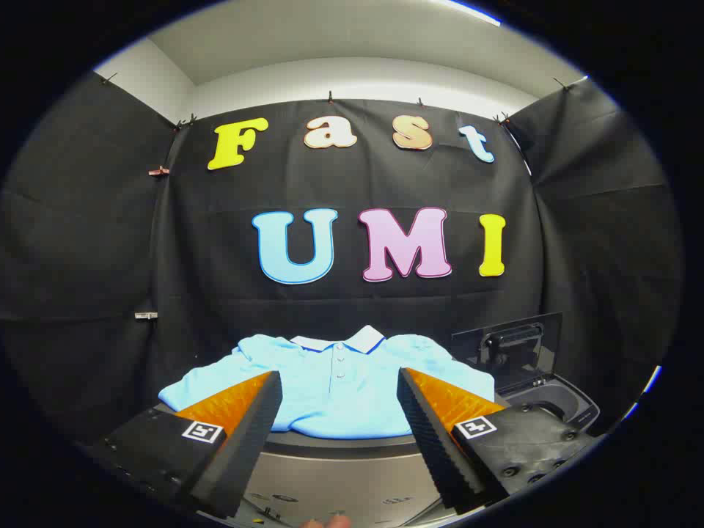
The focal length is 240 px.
Prompt: depth of the spot at pixel (170, 317)
Response: Approx. 76.0 cm.

Prompt: What's the range from the camera to the spot at pixel (279, 182)?
Response: Approx. 86.4 cm.

Prompt: Please report the distance between the lens and the spot at pixel (318, 312).
Response: Approx. 85.8 cm.

Prompt: How far away does the spot at pixel (377, 149) sit from the point where this was shot?
Response: Approx. 90.5 cm.

Prompt: what's the real distance the spot at pixel (248, 271) to the spot at pixel (170, 317)
Response: Approx. 44.7 cm.

Prompt: Camera distance of the spot at pixel (201, 353)?
Response: Approx. 79.8 cm.

Prompt: Is the spot at pixel (247, 109) in excess of 200 cm from the lens? Yes or no?
Response: No.

Prompt: what depth is the spot at pixel (248, 271) at
Response: Approx. 83.7 cm.

